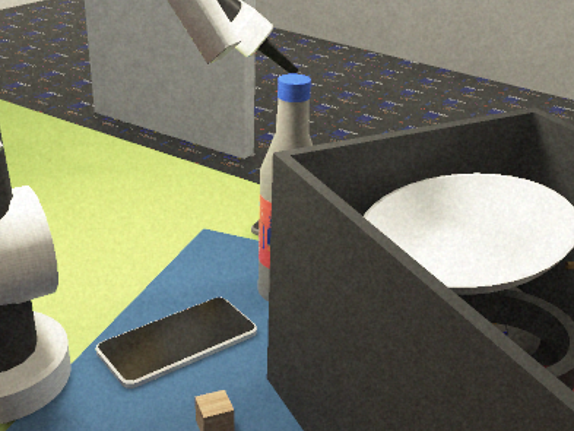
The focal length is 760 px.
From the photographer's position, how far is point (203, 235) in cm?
89.4

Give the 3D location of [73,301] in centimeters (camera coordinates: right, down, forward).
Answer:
(-21.9, 8.8, 77.3)

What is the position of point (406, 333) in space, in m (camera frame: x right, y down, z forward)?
(0.071, 0.070, 0.448)

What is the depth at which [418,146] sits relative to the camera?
0.623 meters

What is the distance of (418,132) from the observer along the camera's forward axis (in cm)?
61.7

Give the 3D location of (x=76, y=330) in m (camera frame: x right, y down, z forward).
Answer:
(-0.204, 0.112, 0.731)

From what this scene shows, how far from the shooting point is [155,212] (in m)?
0.946

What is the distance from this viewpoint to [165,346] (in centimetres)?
69.7

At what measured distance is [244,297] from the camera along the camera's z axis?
78.6 cm

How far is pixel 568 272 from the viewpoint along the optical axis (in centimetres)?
66.7

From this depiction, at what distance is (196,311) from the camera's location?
74.7cm

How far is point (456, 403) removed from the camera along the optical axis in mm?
416
